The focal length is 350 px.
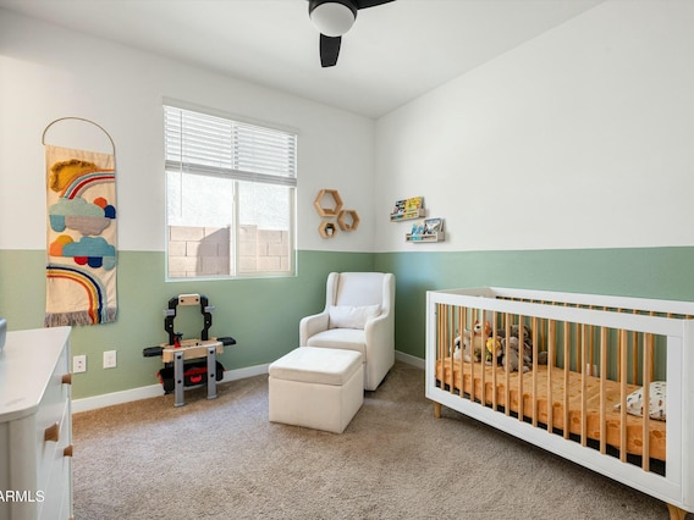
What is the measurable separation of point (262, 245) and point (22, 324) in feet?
5.63

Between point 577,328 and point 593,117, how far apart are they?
1.31 metres

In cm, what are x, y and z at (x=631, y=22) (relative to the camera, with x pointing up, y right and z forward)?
(136, 162, 198)

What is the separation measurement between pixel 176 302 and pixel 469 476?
2.25m

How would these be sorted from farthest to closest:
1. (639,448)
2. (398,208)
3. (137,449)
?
(398,208), (137,449), (639,448)

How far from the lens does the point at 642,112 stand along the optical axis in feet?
6.41

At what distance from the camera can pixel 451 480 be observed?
166 cm

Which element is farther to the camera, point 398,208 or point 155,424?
point 398,208

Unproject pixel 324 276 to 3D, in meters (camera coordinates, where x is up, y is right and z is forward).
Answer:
(-0.17, -0.23, 3.53)

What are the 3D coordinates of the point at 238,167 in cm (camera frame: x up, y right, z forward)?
(81, -95, 304)

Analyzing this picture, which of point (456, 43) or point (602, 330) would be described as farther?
point (456, 43)

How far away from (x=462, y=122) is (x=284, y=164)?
1631 mm

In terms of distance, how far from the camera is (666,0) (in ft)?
6.07

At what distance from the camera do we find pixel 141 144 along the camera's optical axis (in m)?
2.60

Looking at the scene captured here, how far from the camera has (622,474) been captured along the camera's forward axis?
1.45m

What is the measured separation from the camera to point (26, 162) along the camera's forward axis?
7.35ft

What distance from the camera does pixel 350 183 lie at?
12.1 ft

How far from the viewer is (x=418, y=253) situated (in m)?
3.38

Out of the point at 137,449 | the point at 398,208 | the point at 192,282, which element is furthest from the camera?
the point at 398,208

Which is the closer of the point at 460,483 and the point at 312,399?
the point at 460,483

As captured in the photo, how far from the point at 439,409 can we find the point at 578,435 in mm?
835

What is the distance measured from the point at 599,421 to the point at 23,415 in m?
2.00

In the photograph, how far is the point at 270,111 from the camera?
3167 mm
